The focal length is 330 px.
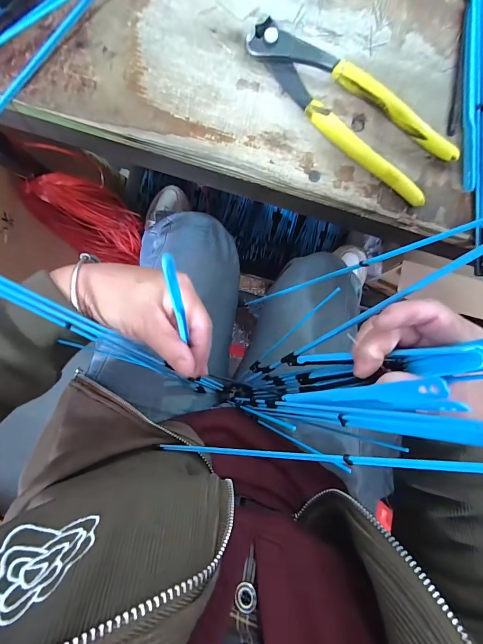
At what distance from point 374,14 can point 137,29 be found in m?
0.169

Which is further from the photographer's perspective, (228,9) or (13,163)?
(13,163)

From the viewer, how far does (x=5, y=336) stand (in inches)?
8.75

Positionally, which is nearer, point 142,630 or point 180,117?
point 142,630

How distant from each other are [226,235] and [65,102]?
20.5 centimetres

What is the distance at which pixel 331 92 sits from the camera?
239mm

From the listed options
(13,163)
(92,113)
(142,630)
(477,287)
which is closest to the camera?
(142,630)

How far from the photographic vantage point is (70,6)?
0.745 ft

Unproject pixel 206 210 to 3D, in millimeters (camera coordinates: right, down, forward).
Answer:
(-96, -310, 918)

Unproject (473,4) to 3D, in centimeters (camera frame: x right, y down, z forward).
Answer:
(16.4, -22.5, 23.4)

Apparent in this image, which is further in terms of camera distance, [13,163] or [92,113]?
[13,163]

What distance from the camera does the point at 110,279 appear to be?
0.242 metres

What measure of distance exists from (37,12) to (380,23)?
238 mm

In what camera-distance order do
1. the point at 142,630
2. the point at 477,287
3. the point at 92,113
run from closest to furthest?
the point at 142,630, the point at 92,113, the point at 477,287

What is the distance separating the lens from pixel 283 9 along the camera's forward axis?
0.236 m

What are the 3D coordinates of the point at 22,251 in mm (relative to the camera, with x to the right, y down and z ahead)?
(-313, -101, 472)

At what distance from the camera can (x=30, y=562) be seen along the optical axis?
154 mm

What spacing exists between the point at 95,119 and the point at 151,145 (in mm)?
41

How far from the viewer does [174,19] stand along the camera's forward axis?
0.763ft

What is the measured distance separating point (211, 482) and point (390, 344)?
0.458 feet

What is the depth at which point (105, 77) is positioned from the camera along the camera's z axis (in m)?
0.230

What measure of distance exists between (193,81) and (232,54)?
0.114 feet

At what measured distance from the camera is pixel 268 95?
0.236 meters
